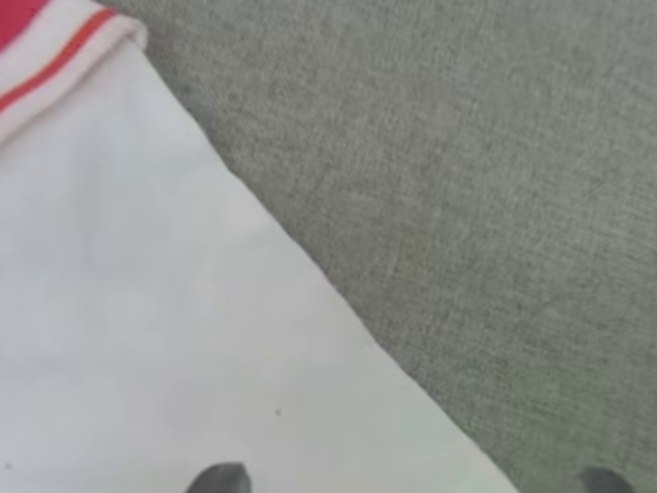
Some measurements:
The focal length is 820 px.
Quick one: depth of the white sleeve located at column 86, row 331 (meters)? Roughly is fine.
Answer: 0.17
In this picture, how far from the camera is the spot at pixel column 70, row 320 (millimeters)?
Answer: 174
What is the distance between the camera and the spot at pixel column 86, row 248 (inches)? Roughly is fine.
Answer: 7
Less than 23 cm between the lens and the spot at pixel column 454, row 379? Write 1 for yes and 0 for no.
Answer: 1
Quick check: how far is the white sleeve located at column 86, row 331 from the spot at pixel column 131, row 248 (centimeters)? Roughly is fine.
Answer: 2
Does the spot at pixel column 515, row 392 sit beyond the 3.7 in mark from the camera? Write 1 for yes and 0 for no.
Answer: 1
